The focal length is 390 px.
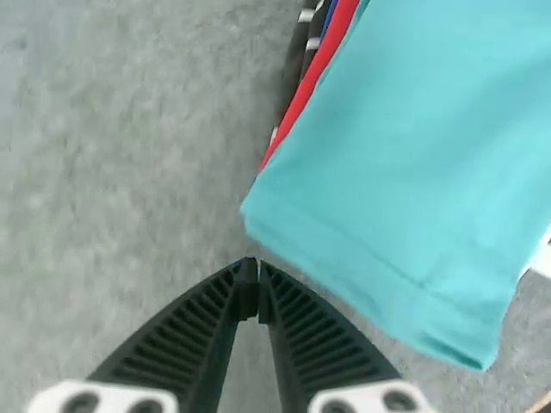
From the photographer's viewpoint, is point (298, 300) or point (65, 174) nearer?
point (298, 300)

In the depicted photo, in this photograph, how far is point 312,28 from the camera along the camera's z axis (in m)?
0.246

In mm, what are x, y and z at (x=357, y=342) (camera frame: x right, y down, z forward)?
(18, 33, 94)

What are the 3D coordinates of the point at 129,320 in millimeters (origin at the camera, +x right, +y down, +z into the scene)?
(-109, 80, 275)

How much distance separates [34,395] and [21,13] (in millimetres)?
271

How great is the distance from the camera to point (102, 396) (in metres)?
0.071

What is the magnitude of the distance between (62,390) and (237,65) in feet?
0.759

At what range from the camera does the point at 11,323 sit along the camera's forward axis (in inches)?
10.90

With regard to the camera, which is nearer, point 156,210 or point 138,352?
point 138,352

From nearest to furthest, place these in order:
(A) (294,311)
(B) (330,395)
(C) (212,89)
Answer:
(B) (330,395), (A) (294,311), (C) (212,89)

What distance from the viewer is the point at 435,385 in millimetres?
272

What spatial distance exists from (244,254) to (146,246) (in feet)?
0.224

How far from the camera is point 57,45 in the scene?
267 millimetres

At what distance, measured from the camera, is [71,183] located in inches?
10.67

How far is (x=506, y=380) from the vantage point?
0.887ft

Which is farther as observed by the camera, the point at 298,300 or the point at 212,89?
the point at 212,89

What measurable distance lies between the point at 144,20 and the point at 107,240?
0.503 feet

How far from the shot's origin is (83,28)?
266mm

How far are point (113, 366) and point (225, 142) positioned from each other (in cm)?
20.0

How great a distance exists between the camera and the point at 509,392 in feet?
0.888

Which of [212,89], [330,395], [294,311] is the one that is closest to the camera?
[330,395]

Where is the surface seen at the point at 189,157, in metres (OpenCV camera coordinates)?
(-0.065, -0.034, 0.267)

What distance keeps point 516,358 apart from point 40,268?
0.339 meters
